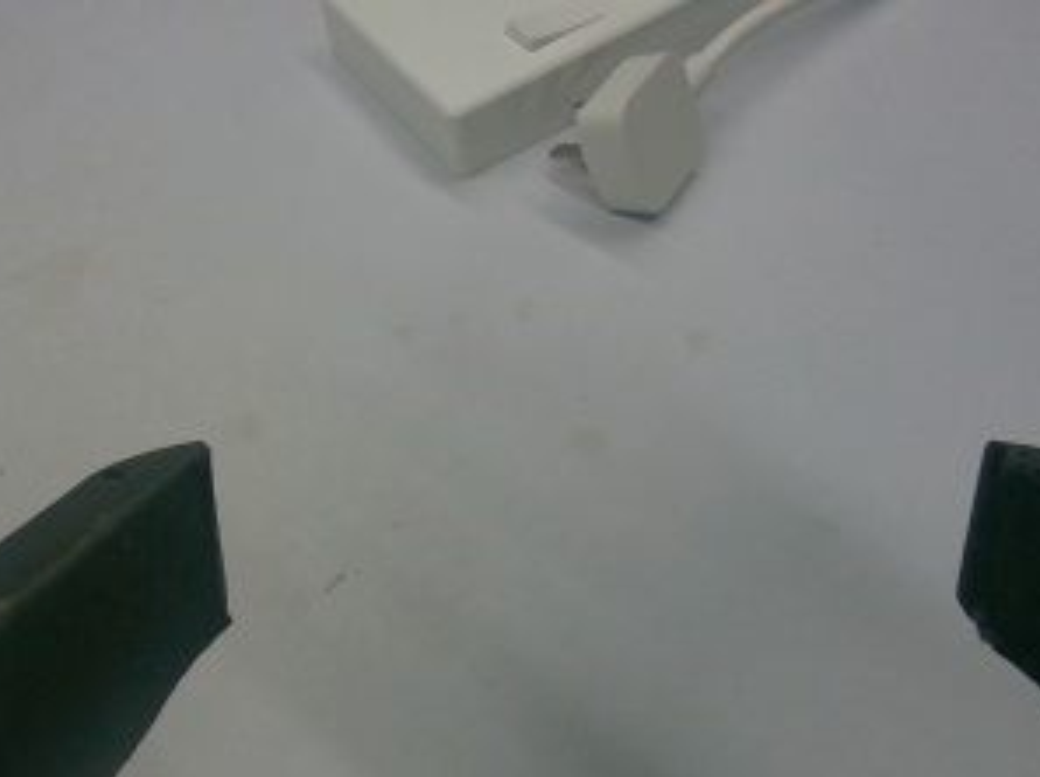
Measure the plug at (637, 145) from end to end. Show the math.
True size ~ 4.3 cm
Edge pixels: (637, 57), (637, 215)
Size in the image = 215 - 57 = 158 px
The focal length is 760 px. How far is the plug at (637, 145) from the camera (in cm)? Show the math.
Depth = focal length * true size / size in the image = 760 * 4.3 / 158 = 20.7 cm
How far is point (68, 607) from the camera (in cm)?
6.5
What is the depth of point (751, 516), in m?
0.180
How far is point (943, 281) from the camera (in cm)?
21.1
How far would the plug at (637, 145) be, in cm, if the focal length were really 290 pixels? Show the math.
Depth = focal length * true size / size in the image = 290 * 4.3 / 158 = 7.9 cm
